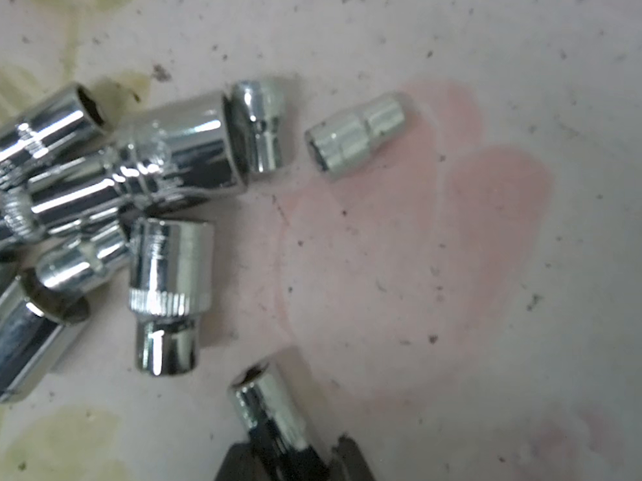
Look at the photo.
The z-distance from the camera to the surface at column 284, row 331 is 10 cm.
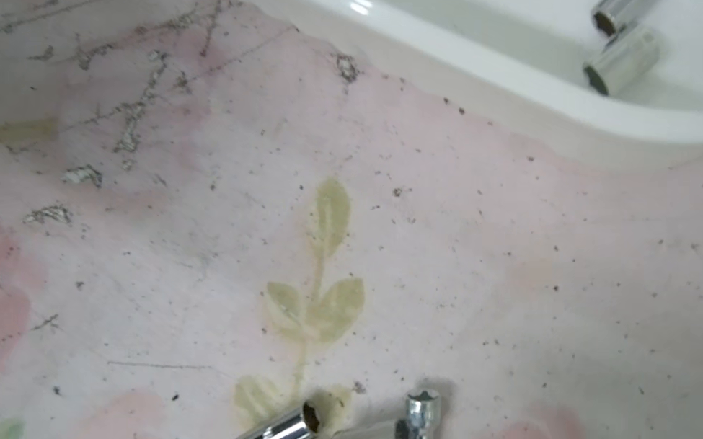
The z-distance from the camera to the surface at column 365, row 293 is 16 cm.
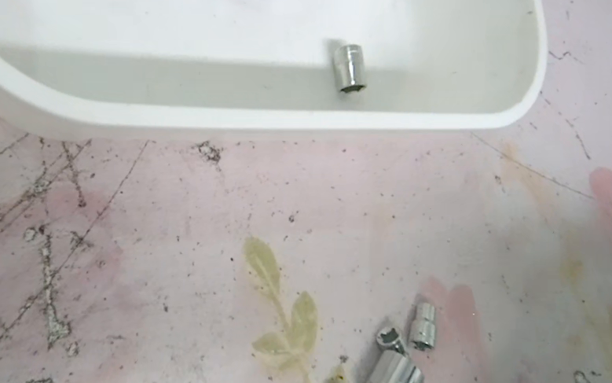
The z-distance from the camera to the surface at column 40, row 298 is 17 cm.
